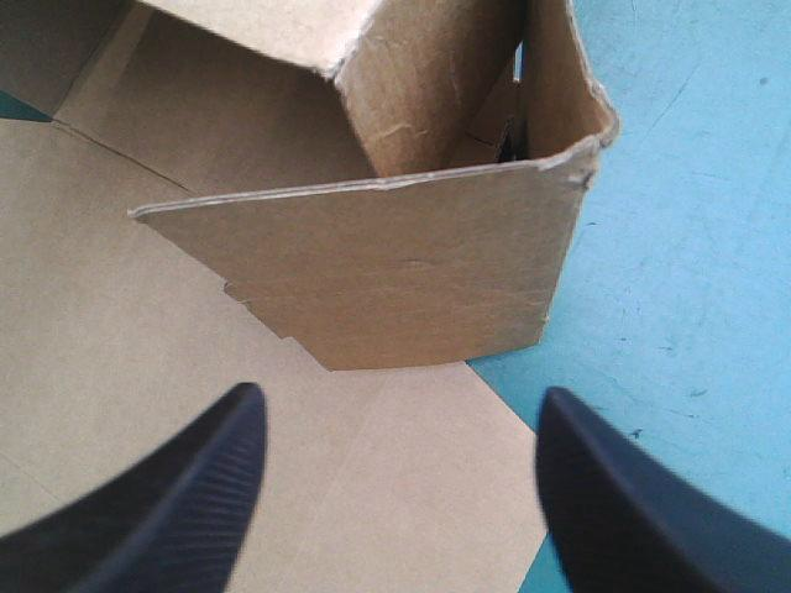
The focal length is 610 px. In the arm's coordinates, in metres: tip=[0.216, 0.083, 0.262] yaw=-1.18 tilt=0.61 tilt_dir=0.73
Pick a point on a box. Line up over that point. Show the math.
Box: pixel (325, 260)
Where the gripper would land: (476, 413)
Gap right in the picture: about -0.029 m
Gap up in the picture: about 0.043 m
Picture right, in the arm's axes = (cos(yaw), sin(yaw)) = (cos(-1.18), sin(-1.18)) = (0.381, -0.925)
Picture up, in the arm's axes = (-sin(yaw), cos(yaw)) = (0.925, 0.381)
Move = gap right * picture right + gap up * picture up = -0.029 * (0.381, -0.925) + 0.043 * (0.925, 0.381) = (0.029, 0.043) m
Target = tip + move = (0.216, 0.083) + (0.029, 0.043) = (0.245, 0.126) m
Length of the move = sqrt(0.029^2 + 0.043^2) = 0.052 m
Lined up before the move (within 0.02 m)? 0.052 >= 0.02, so no
